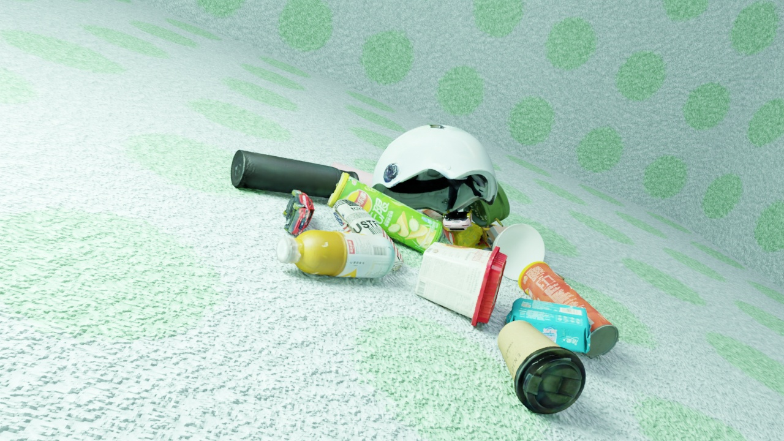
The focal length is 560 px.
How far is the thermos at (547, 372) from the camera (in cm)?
75.5
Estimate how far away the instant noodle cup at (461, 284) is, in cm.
90.5
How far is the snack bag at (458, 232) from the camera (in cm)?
126.0
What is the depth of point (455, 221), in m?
1.09
